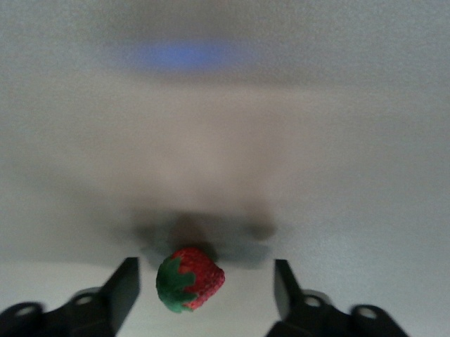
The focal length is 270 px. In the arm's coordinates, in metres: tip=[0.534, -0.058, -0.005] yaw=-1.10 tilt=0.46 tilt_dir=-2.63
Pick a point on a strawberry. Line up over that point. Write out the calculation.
Strawberry: pixel (190, 277)
Going straight down, the gripper lands at: (208, 268)
Gap right in the picture ≈ -0.009 m
Gap up in the picture ≈ 0.022 m (measured parallel to the ground, though from here the point appears below the landing spot)
Picture right, in the arm's axes = (cos(yaw), sin(yaw)) = (cos(-1.10), sin(-1.10)) = (0.454, -0.891)
Picture up, in the arm's axes = (-sin(yaw), cos(yaw)) = (0.891, 0.454)
Move = gap right · picture right + gap up · picture up = -0.009 · (0.454, -0.891) + 0.022 · (0.891, 0.454) = (0.016, 0.018) m
Target = tip + move = (0.534, -0.058) + (0.016, 0.018) = (0.550, -0.040) m
Length of the move = √(0.016² + 0.018²) = 0.024 m
Lined up before the move (within 0.02 m)? 0.024 ≥ 0.02, so no
